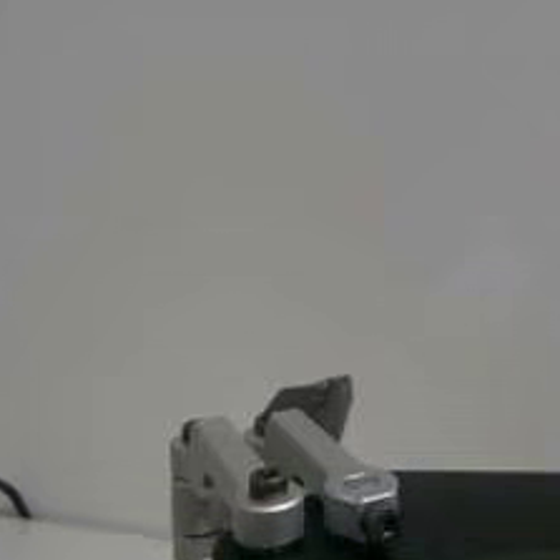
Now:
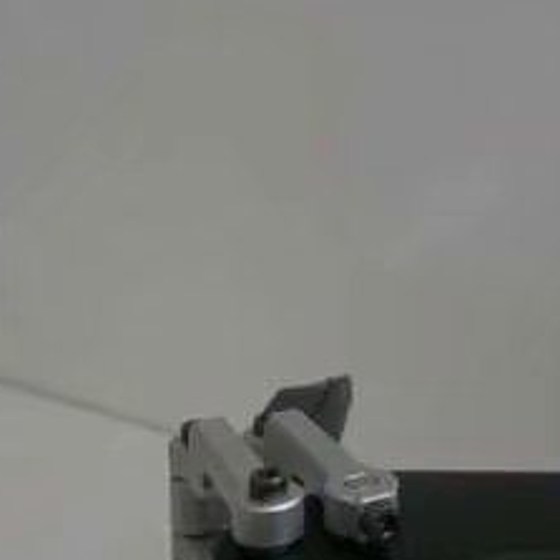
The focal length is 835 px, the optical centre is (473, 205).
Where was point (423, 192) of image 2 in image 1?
[486, 288]
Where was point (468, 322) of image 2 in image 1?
[550, 403]
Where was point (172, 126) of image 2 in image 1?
[242, 265]
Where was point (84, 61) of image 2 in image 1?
[152, 219]
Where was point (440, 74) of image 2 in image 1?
[484, 176]
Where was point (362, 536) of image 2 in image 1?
on the gripper
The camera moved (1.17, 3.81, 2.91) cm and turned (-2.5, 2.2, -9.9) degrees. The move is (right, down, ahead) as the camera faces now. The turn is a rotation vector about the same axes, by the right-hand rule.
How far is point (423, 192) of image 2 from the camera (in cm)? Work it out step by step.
Same point in image 1: (486, 288)
Lens distortion: small
With the camera's turn undone = (486, 288) rotated by (2.5, -2.2, 9.9) degrees = (443, 250)
Disparity in y = 250 - 192 = 58 px
Pixels from centre = 250 - 205 = 45 px
Depth = (focal length * move down - pixels from centre * move ahead) / disparity = (835 * 3.81 - 45 * 2.91) / 58 = (3181.35 - 130.95) / 58 = 3050.4 / 58 = 52.6 cm
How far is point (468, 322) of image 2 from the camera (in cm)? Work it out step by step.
Same point in image 1: (550, 403)
Lens distortion: small
With the camera's turn undone = (550, 403) rotated by (2.5, -2.2, 9.9) degrees = (486, 372)
Disparity in y = 372 - 322 = 50 px
Pixels from centre = 372 - 205 = 167 px
Depth = (focal length * move down - pixels from centre * move ahead) / disparity = (835 * 3.81 - 167 * 2.91) / 50 = (3181.35 - 485.97) / 50 = 2695.38 / 50 = 53.9 cm
